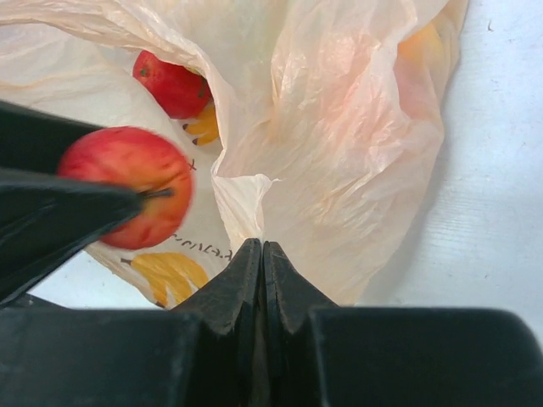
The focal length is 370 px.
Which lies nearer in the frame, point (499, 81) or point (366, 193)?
point (366, 193)

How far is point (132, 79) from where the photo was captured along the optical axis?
315 mm

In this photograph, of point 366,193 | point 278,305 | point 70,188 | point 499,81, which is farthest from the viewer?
point 499,81

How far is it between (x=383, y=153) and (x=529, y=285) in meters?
0.133

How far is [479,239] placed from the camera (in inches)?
10.43

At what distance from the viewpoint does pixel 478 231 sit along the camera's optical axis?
266 mm

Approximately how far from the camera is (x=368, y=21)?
25.9 centimetres

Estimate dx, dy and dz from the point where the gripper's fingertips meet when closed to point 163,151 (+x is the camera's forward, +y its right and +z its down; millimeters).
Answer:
(36, -50, -44)

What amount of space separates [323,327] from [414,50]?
28.1 centimetres

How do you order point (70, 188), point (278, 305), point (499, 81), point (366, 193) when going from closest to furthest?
1. point (278, 305)
2. point (70, 188)
3. point (366, 193)
4. point (499, 81)

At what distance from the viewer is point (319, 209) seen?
245mm

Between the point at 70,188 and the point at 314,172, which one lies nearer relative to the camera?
the point at 70,188

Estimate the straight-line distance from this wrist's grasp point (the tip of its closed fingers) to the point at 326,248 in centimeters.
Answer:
10.5

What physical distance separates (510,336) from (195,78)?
368 millimetres

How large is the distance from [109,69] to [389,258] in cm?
27.5

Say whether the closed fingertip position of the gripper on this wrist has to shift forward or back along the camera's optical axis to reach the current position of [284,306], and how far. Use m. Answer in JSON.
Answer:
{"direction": "back", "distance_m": 0.069}

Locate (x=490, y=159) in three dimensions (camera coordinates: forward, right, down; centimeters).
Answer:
(27.0, 16.1, -3.2)

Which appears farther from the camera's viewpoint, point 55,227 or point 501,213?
point 501,213

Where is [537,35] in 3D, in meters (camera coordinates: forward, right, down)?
(0.268, 0.195, -0.123)

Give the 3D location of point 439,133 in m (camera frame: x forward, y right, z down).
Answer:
(0.264, 0.120, -0.050)

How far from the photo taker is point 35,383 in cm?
2.8

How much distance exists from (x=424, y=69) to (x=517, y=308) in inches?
7.00

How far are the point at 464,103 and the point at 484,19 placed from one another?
6.9 centimetres

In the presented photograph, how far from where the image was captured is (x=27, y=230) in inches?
5.81

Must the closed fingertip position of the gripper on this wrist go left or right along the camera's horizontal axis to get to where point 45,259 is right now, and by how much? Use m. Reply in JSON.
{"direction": "left", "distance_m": 0.093}

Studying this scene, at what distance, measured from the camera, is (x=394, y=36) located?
10.04 inches

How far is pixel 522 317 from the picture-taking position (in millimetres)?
246
